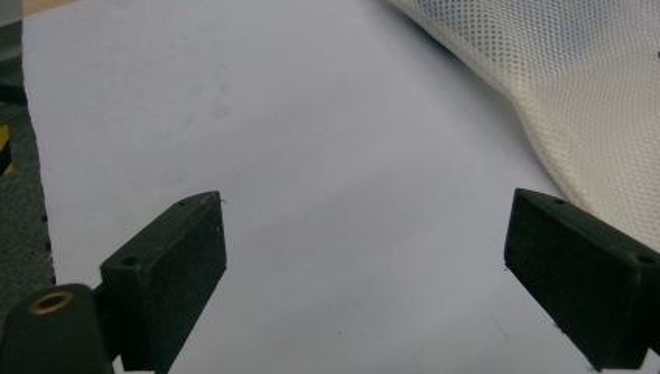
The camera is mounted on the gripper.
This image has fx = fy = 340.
Q1. Work out how far the point at (537,231) is from the point at (338,91).
Options: 12.8 centimeters | 18.4 centimeters
A1. 18.4 centimeters

Q2. Distance from camera: which is greater, the point at (248,329) or the point at (338,91)?
Options: the point at (248,329) | the point at (338,91)
A2. the point at (338,91)

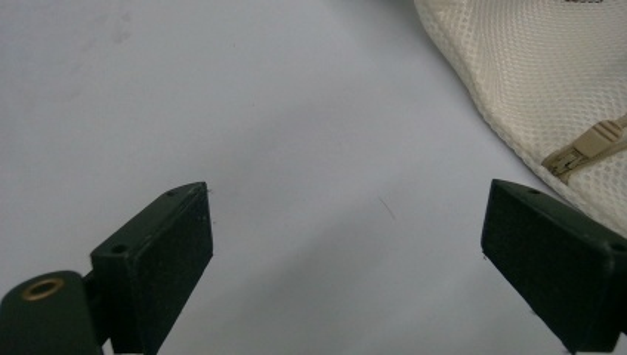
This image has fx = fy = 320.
Q3. Work out how far the point at (56,255) is from the point at (292,231).
Options: 3.6 centimeters | 11.4 centimeters | 2.1 centimeters | 6.4 centimeters
A3. 11.4 centimeters

Q4. Distance from camera: which is greater, the point at (268,314) or the point at (485,42)?
Options: the point at (268,314) | the point at (485,42)
A4. the point at (485,42)

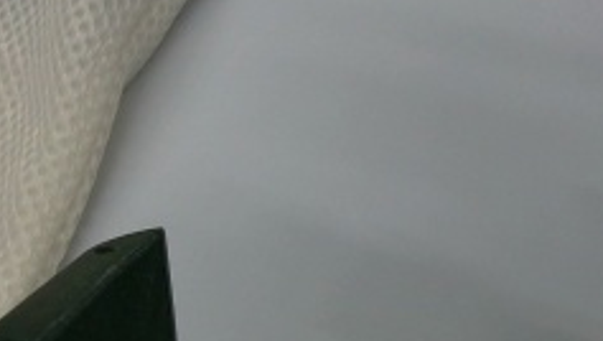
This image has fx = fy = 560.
Q5. Work out how far the point at (581,339) is from the point at (100,230).
Options: 20.9 centimeters | 36.1 centimeters | 12.1 centimeters | 62.4 centimeters
A5. 12.1 centimeters

Q6. Distance from camera: which is greater, the point at (436,245) or the point at (95,21)?
Options: the point at (95,21) | the point at (436,245)
A6. the point at (95,21)

